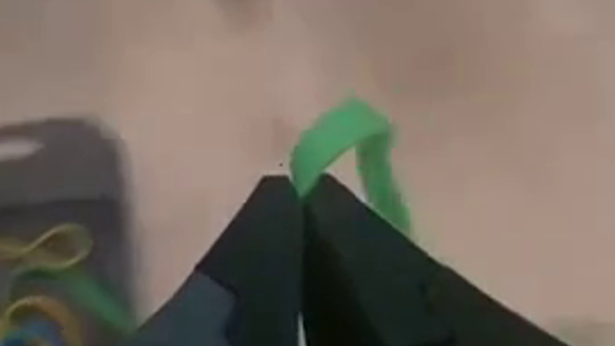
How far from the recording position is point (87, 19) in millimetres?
387

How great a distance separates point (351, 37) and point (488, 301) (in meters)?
0.331

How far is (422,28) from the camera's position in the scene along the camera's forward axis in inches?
15.66

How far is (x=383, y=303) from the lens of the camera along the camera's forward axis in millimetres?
72

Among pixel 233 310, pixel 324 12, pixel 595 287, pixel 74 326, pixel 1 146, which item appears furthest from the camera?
pixel 324 12

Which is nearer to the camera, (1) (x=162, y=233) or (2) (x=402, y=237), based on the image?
(2) (x=402, y=237)

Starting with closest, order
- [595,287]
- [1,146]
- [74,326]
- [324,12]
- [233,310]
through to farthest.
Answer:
[233,310]
[1,146]
[74,326]
[595,287]
[324,12]

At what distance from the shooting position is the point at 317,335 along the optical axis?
8.9 centimetres

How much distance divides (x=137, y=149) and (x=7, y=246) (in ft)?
0.258

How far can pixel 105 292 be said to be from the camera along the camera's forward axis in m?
0.344

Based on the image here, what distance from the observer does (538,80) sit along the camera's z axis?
39.4 cm

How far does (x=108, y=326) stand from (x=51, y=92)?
12.5 cm

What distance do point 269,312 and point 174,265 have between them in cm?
29.1

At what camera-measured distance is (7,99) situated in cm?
37.0

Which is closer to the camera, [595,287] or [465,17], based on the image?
[595,287]

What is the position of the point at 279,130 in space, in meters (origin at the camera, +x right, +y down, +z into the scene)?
(-0.015, -0.022, 0.375)

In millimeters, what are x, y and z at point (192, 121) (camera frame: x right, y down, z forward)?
(-59, -26, 374)

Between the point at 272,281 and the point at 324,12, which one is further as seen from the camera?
the point at 324,12

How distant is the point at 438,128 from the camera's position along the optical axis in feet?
1.253

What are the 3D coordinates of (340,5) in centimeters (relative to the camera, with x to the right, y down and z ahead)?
(1.7, -9.0, 39.9)

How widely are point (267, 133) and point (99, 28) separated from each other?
109mm

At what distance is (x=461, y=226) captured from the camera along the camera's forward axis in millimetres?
368

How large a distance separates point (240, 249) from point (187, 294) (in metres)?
0.012
